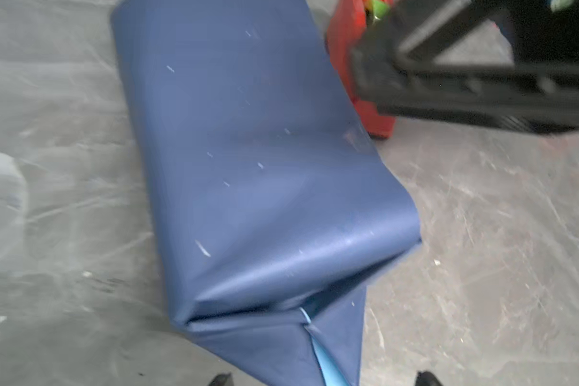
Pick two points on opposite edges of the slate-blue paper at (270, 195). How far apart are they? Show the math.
Real size ~ 13.0 cm
Edges: (153, 219), (389, 172)
Size in pixels = sqrt((389 - 153)**2 + (219 - 172)**2) = 241 px
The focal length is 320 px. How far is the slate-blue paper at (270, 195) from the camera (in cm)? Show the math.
Distance from the camera = focal length * real size / size in pixels = 320 * 13.0 / 241 = 17.3 cm
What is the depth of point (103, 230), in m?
0.204
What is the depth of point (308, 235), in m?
0.158
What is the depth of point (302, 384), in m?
0.195
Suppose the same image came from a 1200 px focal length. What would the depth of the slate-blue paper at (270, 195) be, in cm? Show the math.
Distance from the camera = focal length * real size / size in pixels = 1200 * 13.0 / 241 = 64.7 cm
